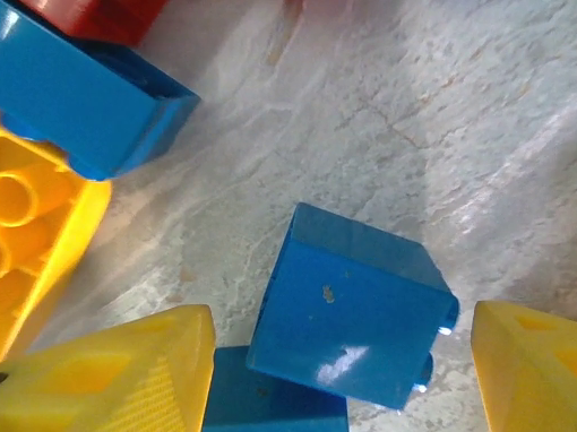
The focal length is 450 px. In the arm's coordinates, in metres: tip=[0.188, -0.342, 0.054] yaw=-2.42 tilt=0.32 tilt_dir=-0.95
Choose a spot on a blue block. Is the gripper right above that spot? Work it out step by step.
Blue block: pixel (358, 302)
Spot straight below the gripper: (340, 322)
Gap right in the image ≈ 0.003 m
Gap up in the image ≈ 0.005 m
Image right, in the arm's axes = (cos(yaw), sin(yaw)) = (cos(-2.42), sin(-2.42)) = (-0.751, -0.661)
Image up, in the arm's axes = (-sin(yaw), cos(yaw)) = (0.661, -0.751)
Move = gap right × image right + gap up × image up = 0.003 × (-0.751, -0.661) + 0.005 × (0.661, -0.751) = (0.001, -0.006) m
Goal = tip + move = (0.188, -0.342) + (0.001, -0.006) = (0.189, -0.348) m
Distance to move = √(0.001² + (-0.006)²) = 0.006 m
Lined up (within 0.02 m)? 0.006 < 0.02, so yes
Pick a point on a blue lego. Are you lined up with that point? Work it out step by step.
Blue lego: pixel (86, 97)
Spot straight below the gripper: (340, 322)
Gap right in the image ≈ -0.051 m
Gap up in the image ≈ 0.048 m
Image right, in the arm's axes = (cos(yaw), sin(yaw)) = (cos(-2.42), sin(-2.42)) = (-0.751, -0.661)
Image up, in the arm's axes = (-sin(yaw), cos(yaw)) = (0.661, -0.751)
Move = gap right × image right + gap up × image up = -0.051 × (-0.751, -0.661) + 0.048 × (0.661, -0.751) = (0.070, -0.002) m
Goal = tip + move = (0.188, -0.342) + (0.070, -0.002) = (0.258, -0.344) m
Distance to move = √(0.070² + (-0.002)²) = 0.070 m
Lined up (within 0.02 m)? 0.070 ≥ 0.02, so no
